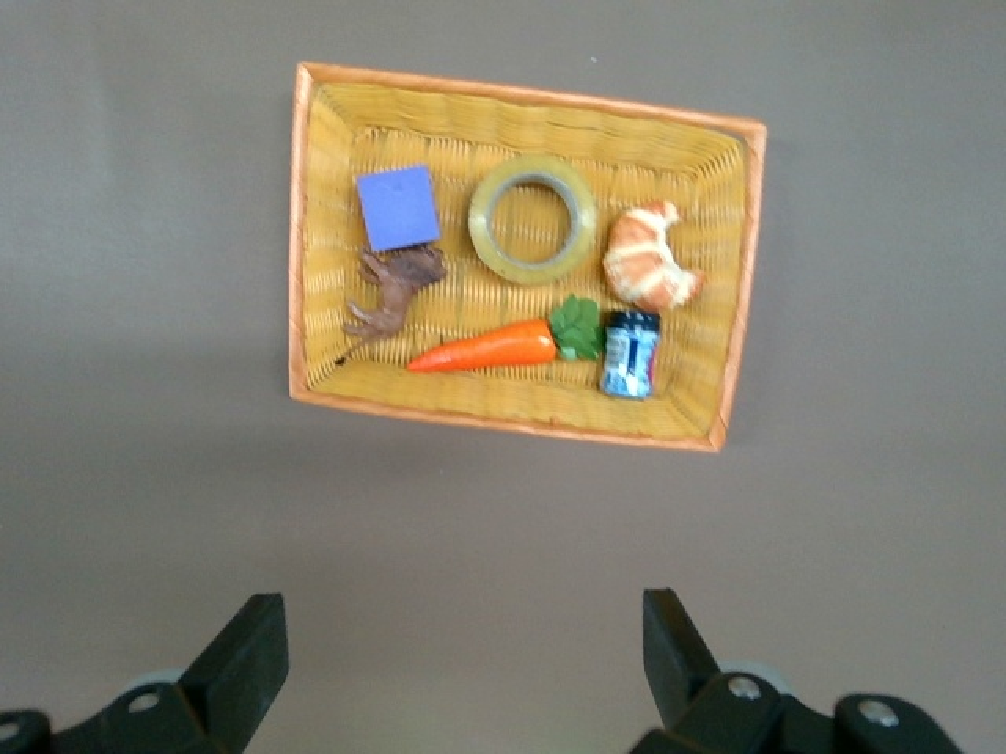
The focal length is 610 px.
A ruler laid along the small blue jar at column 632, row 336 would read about 0.077 metres.
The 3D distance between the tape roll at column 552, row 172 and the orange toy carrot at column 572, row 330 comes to 0.140 metres.
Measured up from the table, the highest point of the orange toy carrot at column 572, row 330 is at 0.037 metres.
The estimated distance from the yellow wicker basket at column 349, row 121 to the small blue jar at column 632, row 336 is 0.315 metres.
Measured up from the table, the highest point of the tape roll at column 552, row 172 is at 0.039 metres.
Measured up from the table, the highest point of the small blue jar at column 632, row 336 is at 0.039 metres.
